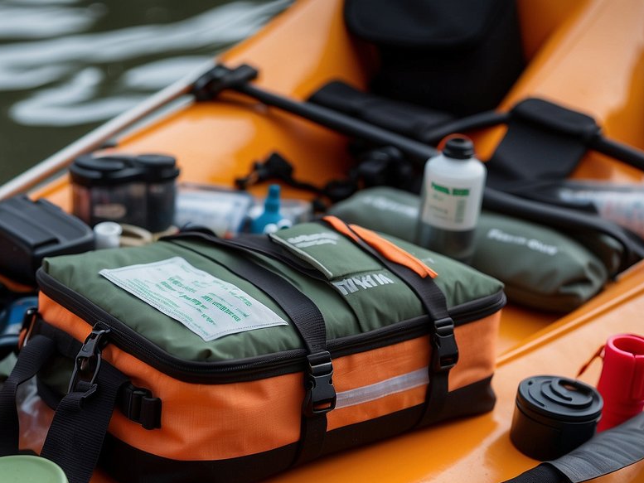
1. the depth at the black paddle shaft at (418, 154), in m? No need to be exact.
1.7 m.
2. Estimate the distance that separates the black container with lid at (125, 190) and the point at (491, 214). Measure in m. No need to be exact.
0.4 m.
3. How far would I have to move to get from the water bottle at (452, 200) to the clear plastic pouch at (627, 204) in a straight line, in m? No need to be exact.
0.3 m.
4. Quick check: how far is the orange and green first aid bag at (244, 358) from the black paddle shaft at (418, 154), in m? No need to be exact.
0.6 m.
